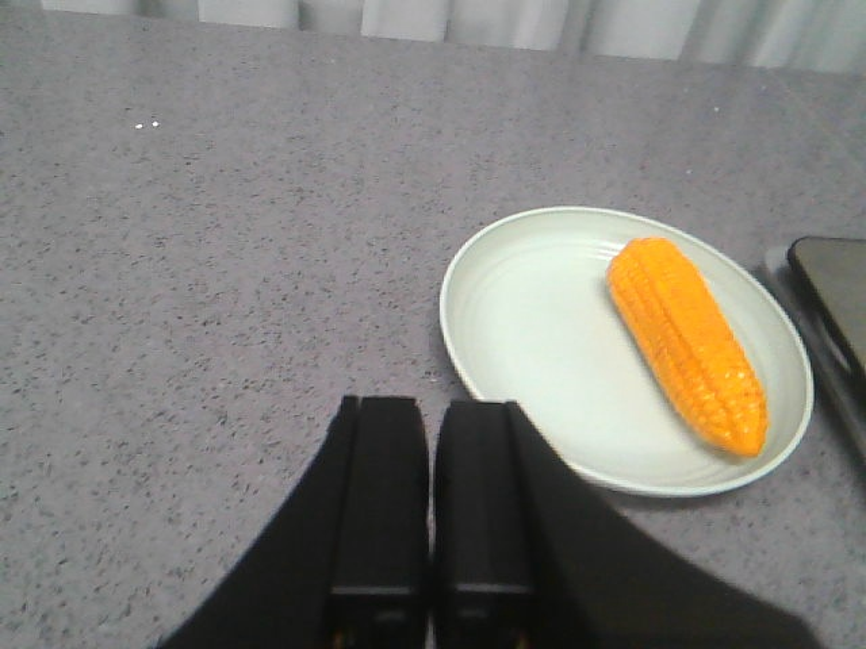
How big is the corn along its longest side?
13.2 cm.

